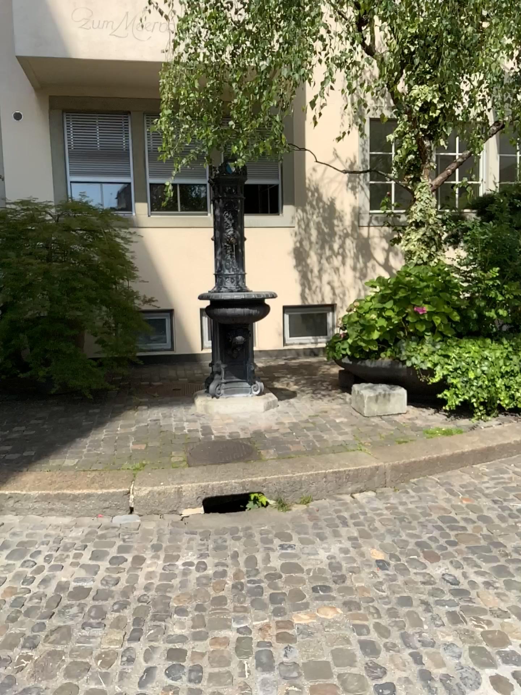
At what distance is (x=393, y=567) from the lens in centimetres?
264

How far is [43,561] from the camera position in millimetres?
2742

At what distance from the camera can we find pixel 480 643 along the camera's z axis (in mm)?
2088

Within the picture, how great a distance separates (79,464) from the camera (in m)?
3.93

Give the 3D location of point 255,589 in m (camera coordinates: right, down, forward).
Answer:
(-0.03, 1.04, 2.49)

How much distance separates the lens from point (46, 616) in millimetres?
2293

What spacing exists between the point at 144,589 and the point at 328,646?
853mm

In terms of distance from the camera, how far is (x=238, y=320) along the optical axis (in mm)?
4668

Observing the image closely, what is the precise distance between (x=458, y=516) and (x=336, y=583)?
102cm

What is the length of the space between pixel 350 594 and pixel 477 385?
2.65m

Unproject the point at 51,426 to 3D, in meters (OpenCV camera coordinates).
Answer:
(-1.67, 0.64, 4.61)

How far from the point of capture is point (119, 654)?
81.0 inches

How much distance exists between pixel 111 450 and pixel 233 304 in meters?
1.45

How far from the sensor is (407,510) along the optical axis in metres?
3.31

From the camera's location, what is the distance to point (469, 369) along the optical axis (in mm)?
4605

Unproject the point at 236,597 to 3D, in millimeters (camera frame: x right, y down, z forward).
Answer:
(-107, 1053, 2428)
